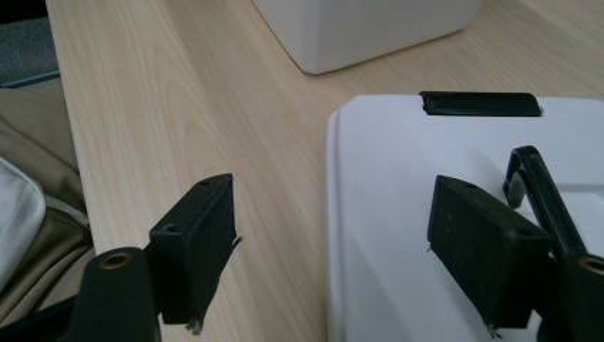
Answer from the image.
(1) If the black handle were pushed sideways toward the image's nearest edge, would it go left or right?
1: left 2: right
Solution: 2
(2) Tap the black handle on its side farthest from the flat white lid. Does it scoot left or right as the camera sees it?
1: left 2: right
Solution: 1
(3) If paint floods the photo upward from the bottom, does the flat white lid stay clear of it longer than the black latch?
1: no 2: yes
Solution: 1
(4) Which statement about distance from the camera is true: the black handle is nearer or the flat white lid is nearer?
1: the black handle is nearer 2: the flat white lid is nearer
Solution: 1
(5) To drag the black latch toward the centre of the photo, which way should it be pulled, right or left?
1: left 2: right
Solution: 1
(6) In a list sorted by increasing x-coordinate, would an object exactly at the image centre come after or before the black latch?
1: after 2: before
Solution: 2
